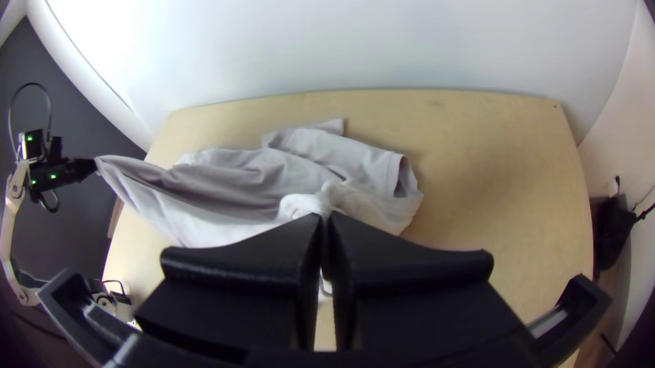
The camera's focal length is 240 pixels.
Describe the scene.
A crumpled light grey garment lies on a wooden table, with dark gripper fingers in the foreground. On the left, another robot arm with small green lights is at one end of the fabric. A white curved surface rises behind the table.
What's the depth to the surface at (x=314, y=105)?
about 50.8 cm
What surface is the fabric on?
A light wooden table
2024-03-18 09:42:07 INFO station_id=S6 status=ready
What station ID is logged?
The logged station ID is S6.
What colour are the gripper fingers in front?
The gripper fingers are black.
